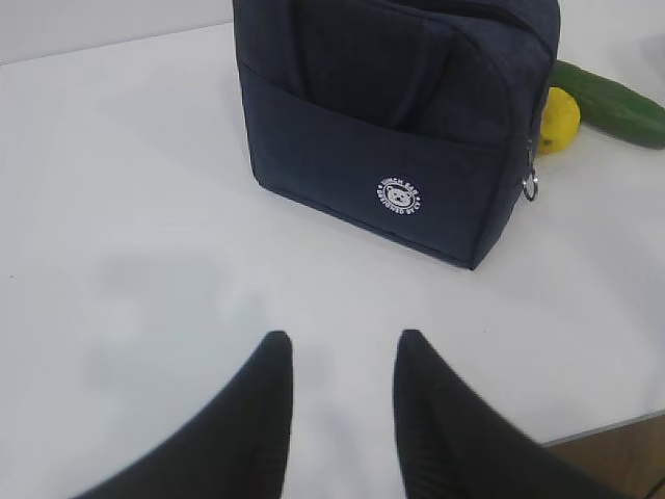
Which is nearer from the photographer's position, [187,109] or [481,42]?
[481,42]

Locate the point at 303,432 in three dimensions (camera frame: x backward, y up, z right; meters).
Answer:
(-0.345, -0.134, -0.019)

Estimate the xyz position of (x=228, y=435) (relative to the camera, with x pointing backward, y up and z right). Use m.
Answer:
(-0.076, -0.030, -0.015)

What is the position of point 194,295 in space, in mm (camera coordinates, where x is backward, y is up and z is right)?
(-415, -51, -112)

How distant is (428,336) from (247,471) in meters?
0.330

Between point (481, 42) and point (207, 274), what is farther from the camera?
point (207, 274)

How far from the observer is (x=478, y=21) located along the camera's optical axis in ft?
0.928

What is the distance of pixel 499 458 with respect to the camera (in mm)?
70

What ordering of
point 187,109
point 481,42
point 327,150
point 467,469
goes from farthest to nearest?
point 187,109 → point 327,150 → point 481,42 → point 467,469

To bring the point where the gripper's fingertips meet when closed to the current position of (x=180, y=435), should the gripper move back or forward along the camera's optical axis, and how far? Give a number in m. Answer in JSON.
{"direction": "back", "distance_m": 0.044}

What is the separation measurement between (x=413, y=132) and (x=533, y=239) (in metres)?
0.170

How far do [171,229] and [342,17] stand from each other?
25.1 cm

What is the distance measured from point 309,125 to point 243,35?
0.245ft

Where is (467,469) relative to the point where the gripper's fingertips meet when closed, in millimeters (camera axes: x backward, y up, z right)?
(53, 1, 15)

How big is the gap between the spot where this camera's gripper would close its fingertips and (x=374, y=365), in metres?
0.261

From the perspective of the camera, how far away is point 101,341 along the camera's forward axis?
395mm

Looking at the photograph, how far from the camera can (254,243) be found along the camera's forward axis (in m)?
0.444

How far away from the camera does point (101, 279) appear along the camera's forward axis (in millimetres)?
430

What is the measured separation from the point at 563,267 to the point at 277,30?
0.285 m

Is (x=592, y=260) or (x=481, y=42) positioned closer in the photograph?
(x=481, y=42)

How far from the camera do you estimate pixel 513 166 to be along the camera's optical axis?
1.052 feet

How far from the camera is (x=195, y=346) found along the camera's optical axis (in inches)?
15.27

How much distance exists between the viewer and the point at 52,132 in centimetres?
54.8

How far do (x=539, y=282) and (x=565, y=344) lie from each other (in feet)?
0.176

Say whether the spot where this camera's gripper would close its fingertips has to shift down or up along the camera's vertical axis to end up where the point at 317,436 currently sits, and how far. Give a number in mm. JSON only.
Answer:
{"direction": "down", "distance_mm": 104}

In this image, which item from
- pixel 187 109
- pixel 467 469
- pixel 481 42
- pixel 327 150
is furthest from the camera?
pixel 187 109

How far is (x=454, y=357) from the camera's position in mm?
373
